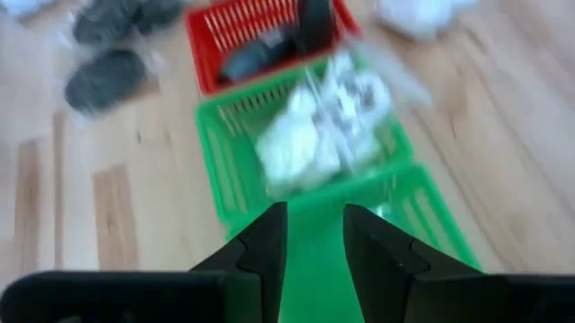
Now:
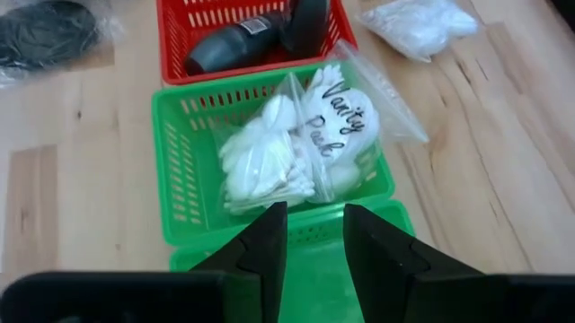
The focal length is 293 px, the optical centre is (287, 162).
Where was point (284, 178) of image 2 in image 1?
[313, 160]
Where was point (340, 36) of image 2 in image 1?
[345, 28]
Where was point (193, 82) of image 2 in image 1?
[226, 92]
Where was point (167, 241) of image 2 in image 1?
[222, 223]
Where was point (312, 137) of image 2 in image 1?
[332, 120]
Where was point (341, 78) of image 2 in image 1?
[351, 64]
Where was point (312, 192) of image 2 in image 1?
[338, 168]
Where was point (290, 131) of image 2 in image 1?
[313, 118]
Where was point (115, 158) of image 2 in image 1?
[171, 167]
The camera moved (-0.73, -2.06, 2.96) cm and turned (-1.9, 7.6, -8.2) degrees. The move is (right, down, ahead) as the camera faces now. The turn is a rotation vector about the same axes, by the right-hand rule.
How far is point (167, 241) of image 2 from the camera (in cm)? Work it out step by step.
Same point in image 1: (222, 223)
Lens distortion: small
Without the rotation = (222, 223) rotated by (1.9, -7.6, 8.2) degrees = (173, 202)
Parallax in y = 202 - 241 = -39 px
Pixels from centre = 202 - 162 = 40 px
Depth = (focal length * move down - pixels from centre * move ahead) / parallax = (293 * (-2.06) - 40 * 2.96) / (-39) = (-603.58 - 118.4) / (-39) = -721.98 / (-39) = 18.5 cm
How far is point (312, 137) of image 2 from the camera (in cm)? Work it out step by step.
Same point in image 1: (332, 120)
Lens distortion: small
Without the rotation = (332, 120) rotated by (1.9, -7.6, 8.2) degrees = (299, 115)
Parallax in y = 115 - 137 = -22 px
Pixels from centre = 115 - 162 = -47 px
Depth = (focal length * move down - pixels from centre * move ahead) / parallax = (293 * (-2.06) - (-47) * 2.96) / (-22) = (-603.58 - (-139.12)) / (-22) = -464.46 / (-22) = 21.1 cm
